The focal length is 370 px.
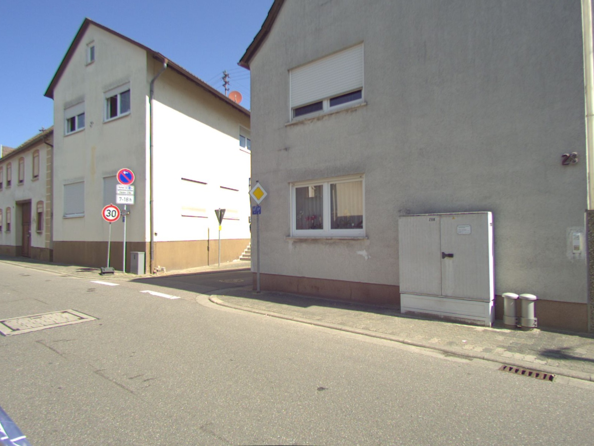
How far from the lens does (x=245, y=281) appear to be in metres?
11.7

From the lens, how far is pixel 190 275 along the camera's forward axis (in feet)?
44.9

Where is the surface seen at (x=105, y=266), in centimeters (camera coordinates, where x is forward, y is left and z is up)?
(1469, 777, -172)

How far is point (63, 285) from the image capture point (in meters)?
10.1

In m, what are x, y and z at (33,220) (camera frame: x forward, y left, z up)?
(19.43, 14.24, 0.14)

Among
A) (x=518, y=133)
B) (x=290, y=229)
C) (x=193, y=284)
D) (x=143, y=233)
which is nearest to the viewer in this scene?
(x=518, y=133)

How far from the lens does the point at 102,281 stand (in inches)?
450

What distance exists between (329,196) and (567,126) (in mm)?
4265

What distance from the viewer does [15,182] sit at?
21.9 metres

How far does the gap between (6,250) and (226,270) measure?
56.8 ft

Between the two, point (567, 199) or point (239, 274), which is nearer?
point (567, 199)

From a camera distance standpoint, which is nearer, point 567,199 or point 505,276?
point 567,199

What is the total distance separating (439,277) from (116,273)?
11.6 metres

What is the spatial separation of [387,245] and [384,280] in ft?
2.18

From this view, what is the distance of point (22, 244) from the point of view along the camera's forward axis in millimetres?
21947

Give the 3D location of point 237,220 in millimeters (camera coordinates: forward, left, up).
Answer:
(19589, 3177, 120)

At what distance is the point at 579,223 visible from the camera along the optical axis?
17.9 ft

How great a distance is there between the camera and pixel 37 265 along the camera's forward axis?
1673cm

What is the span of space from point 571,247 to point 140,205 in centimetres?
1246

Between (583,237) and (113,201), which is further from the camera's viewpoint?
(113,201)

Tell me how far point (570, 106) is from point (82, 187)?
16.9 metres

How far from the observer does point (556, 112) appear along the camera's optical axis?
5.61 m

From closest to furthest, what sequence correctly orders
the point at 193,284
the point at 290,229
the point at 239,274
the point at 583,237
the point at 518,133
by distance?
the point at 583,237
the point at 518,133
the point at 290,229
the point at 193,284
the point at 239,274
